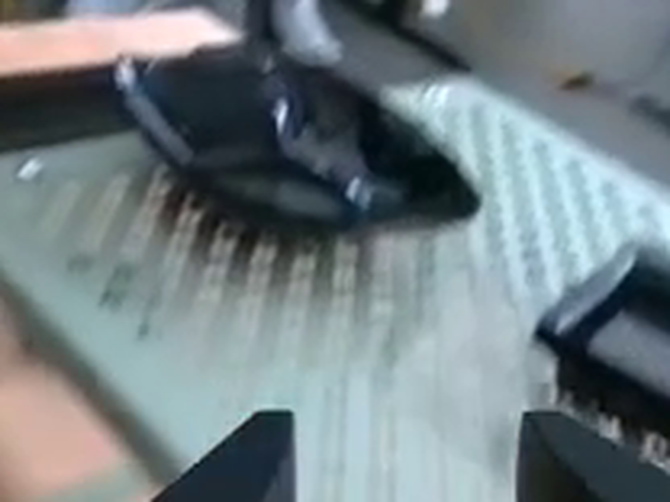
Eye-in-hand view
1. Tell me if the spot at pixel (272,262) is beyond 200 millimetres from the camera.
Yes.
2. Checking: how far is the spot at pixel (362,168) from my camera right now? Use a full sentence.
From the lens, the spot at pixel (362,168) is about 292 millimetres away.
3. Distance, the spot at pixel (27,210) to the spot at pixel (362,168)? Use a full sentence.
distance from the spot at pixel (27,210) to the spot at pixel (362,168) is roughly 92 millimetres
4. From the viewpoint of this shot, is the spot at pixel (649,381) under 100 millimetres away?
No.
5. Is it more than 100 millimetres from the camera to the spot at pixel (352,419)?
Yes.
6. What distance separates the spot at pixel (268,78) from the camera? Use a full sentence.
The camera is separated from the spot at pixel (268,78) by 320 millimetres.
7. Could you estimate how far the spot at pixel (30,387) is from the camera? Use a full sentence.
From the lens, the spot at pixel (30,387) is about 447 millimetres away.
